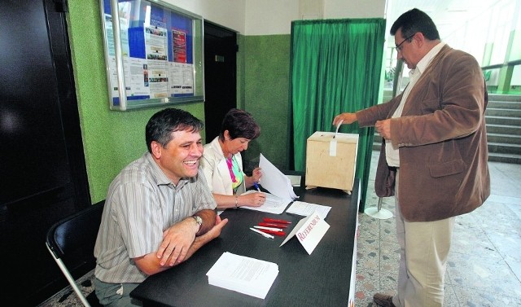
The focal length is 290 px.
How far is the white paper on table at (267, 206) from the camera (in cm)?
151.1
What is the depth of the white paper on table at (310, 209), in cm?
147.2
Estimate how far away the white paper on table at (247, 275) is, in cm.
94.9
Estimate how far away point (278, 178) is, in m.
1.594
